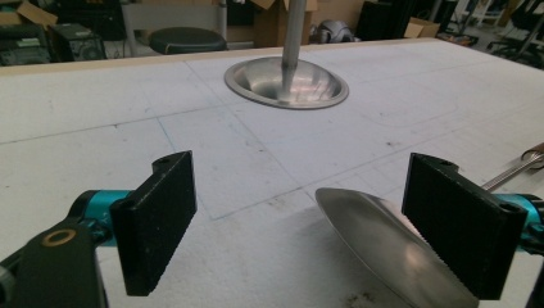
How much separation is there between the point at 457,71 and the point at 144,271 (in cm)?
53.9

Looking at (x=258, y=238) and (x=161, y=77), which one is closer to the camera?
(x=258, y=238)

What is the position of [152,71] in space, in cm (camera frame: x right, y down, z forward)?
(-13.9, -9.6, 32.2)

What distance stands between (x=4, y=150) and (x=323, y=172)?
0.221 m

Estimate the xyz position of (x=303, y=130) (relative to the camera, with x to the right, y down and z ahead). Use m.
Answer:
(0.028, -0.021, 0.250)

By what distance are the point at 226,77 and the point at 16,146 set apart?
0.646ft

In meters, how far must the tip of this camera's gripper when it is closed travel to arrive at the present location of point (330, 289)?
0.064

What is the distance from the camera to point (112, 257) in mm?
127

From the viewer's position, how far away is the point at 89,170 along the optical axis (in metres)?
0.181

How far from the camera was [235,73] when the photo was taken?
328mm

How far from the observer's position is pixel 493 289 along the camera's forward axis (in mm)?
65

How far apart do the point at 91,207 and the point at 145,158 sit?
0.129 meters

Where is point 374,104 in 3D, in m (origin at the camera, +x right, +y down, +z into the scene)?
(0.114, -0.055, 0.311)

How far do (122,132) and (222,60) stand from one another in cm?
19.6

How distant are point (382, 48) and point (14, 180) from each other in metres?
0.556

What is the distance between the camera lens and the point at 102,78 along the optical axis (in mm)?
292

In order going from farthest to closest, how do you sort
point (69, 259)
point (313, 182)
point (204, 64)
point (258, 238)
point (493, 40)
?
point (493, 40) → point (204, 64) → point (313, 182) → point (258, 238) → point (69, 259)

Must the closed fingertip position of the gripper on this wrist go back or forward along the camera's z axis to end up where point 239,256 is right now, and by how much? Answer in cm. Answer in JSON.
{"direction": "forward", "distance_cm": 3.0}

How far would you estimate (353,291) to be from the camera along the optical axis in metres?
0.135

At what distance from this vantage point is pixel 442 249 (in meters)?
0.078

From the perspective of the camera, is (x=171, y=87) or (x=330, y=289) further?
(x=171, y=87)

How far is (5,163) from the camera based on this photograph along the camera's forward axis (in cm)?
17.8

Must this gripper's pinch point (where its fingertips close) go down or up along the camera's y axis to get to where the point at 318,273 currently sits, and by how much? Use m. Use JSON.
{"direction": "down", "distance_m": 0.053}

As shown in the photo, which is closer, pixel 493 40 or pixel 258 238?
pixel 258 238

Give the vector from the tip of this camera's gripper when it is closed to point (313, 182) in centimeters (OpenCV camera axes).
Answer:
(1.9, 1.3, 8.1)

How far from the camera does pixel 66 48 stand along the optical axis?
129.6 centimetres

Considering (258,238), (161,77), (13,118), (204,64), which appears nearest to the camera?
(258,238)
